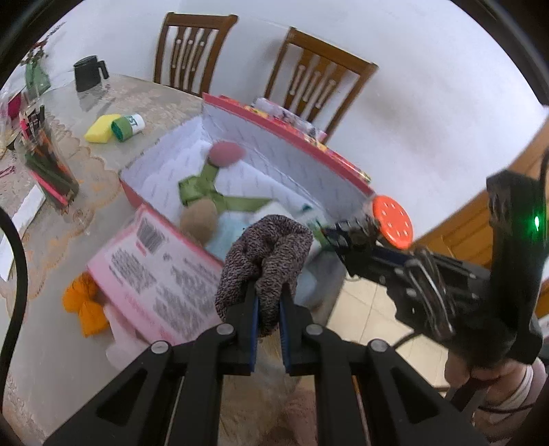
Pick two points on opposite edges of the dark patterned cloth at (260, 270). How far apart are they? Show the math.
Real size ≈ 4.4 cm
Opposite edges: (225, 259), (296, 283)
Apparent size = √((296 − 225)² + (283 − 259)²) = 75 px
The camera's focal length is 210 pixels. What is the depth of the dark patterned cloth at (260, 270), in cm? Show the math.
Distance from the camera = focal length × real size ÷ apparent size = 210 × 4.4 ÷ 75 = 12.3 cm
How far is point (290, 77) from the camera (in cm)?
75.3
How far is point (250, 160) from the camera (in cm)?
31.2
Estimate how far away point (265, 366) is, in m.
0.198
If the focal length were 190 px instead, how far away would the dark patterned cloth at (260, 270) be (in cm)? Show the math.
Distance from the camera = focal length × real size ÷ apparent size = 190 × 4.4 ÷ 75 = 11.1 cm
